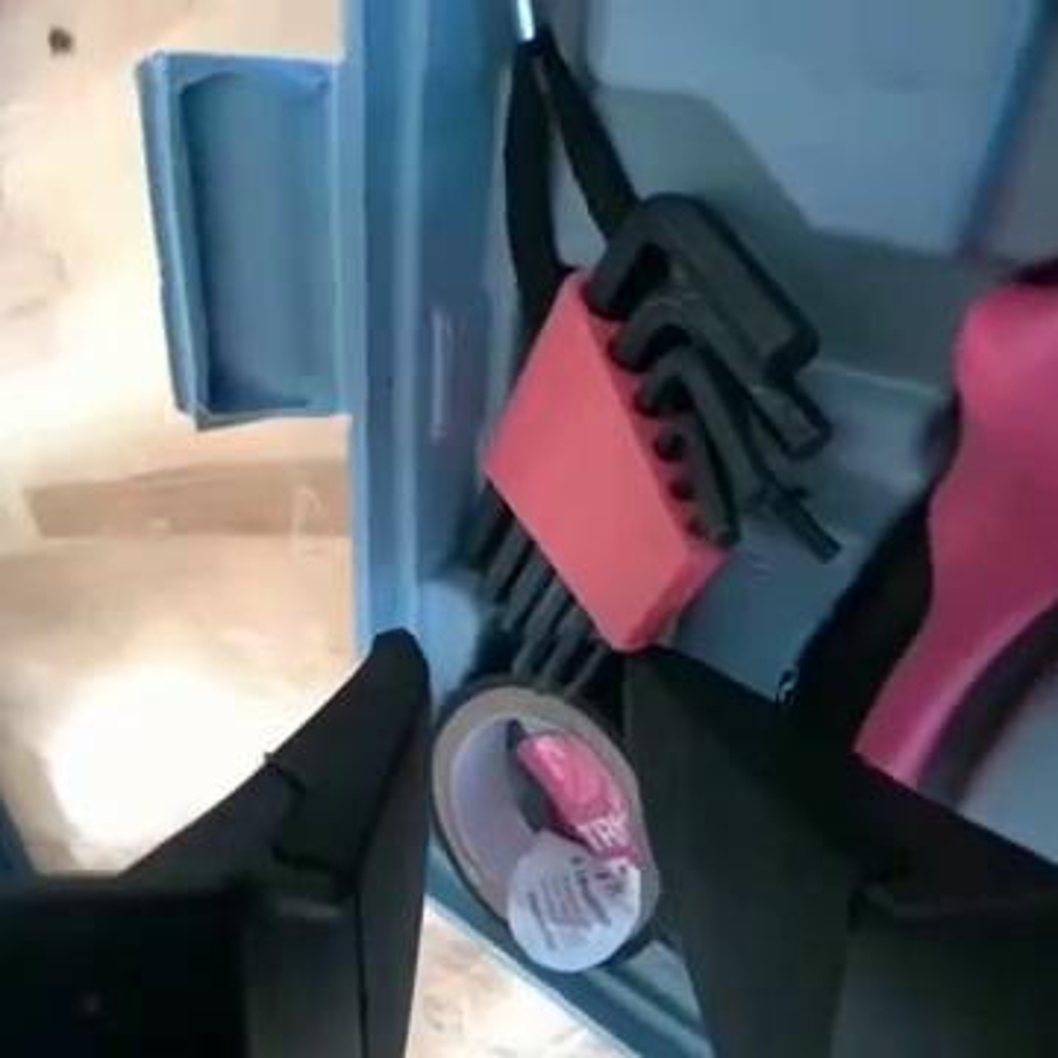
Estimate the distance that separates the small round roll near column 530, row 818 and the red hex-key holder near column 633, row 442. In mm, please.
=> They're about 61 millimetres apart.
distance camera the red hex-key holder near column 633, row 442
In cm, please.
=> Approximately 10 centimetres.
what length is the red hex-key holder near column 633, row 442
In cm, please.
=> That's around 4 centimetres.
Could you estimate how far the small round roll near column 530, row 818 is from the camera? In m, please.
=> It's roughly 0.13 metres from the lens.
